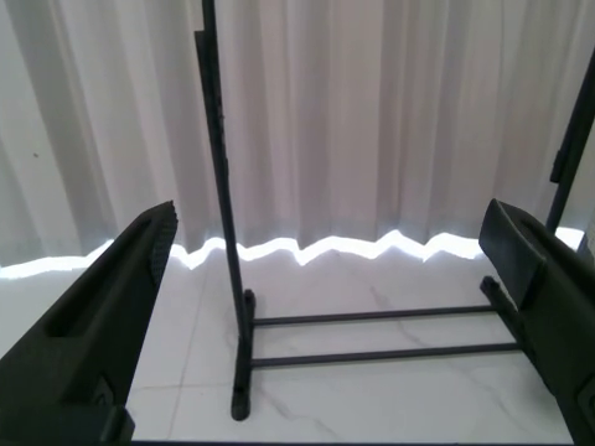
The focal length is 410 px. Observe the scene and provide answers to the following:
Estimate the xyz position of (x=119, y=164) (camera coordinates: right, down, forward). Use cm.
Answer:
(-56.4, -18.7, 128.1)

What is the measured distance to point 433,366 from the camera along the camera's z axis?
968 millimetres

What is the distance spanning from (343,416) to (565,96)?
110.1 centimetres

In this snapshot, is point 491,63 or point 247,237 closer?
point 491,63

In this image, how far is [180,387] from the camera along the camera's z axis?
0.92m

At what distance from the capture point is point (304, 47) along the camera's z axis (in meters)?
1.12

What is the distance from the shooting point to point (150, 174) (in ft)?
4.31

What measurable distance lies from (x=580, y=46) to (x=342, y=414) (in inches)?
46.11

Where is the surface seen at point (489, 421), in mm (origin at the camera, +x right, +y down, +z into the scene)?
(402, 418, 838)

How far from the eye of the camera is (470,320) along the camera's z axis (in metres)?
1.10

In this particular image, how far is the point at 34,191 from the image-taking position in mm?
1289

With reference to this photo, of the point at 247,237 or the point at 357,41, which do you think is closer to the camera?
the point at 357,41

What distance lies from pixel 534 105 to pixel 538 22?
231 millimetres

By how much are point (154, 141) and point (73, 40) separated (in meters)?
0.34

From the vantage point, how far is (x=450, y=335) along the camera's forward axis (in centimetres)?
105.1

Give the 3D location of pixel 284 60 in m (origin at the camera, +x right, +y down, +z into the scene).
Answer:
(-0.035, -0.459, 1.139)

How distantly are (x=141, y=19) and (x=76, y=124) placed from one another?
0.42 m

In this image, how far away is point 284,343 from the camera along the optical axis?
3.390ft

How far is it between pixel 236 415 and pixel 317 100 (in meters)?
0.86

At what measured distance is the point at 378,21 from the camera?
1094mm

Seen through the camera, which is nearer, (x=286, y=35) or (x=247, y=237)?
(x=286, y=35)
